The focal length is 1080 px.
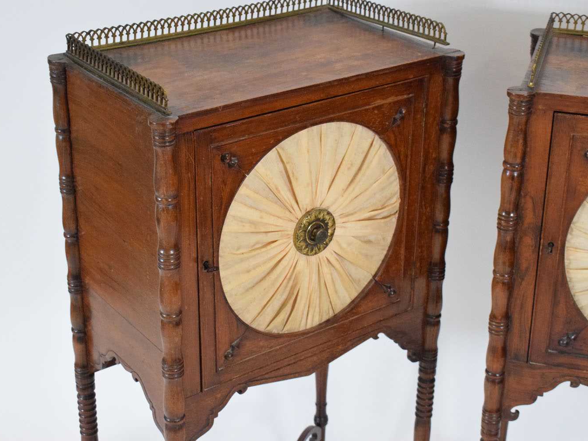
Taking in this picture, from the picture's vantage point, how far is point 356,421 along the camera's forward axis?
3663 mm

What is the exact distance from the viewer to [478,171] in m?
3.32

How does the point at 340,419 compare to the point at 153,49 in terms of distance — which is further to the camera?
the point at 340,419

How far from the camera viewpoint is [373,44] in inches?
106

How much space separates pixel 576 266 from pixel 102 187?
1107mm

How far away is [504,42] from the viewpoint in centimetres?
315

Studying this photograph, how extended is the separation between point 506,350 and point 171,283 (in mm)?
845

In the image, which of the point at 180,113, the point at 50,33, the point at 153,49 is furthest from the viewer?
the point at 50,33

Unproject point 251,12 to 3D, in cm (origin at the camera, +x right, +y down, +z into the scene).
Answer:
(-11, -55, 285)

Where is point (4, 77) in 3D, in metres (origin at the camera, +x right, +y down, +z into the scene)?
(-0.91, -0.45, 3.41)

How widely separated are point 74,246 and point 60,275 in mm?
1013

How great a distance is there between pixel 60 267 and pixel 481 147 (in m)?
1.47

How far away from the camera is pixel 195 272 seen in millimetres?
2356

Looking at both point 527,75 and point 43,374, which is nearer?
point 527,75

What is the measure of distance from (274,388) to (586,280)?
59.0 inches

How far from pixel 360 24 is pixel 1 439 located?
5.52ft

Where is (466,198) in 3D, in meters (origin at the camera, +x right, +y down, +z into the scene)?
(0.54, -0.07, 3.38)

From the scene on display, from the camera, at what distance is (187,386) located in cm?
244

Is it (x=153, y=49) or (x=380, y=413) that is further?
(x=380, y=413)

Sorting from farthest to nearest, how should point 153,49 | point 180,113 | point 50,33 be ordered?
point 50,33 > point 153,49 > point 180,113

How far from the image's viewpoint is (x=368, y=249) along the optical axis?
266 centimetres

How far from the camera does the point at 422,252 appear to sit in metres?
2.81

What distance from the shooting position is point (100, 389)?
361 cm
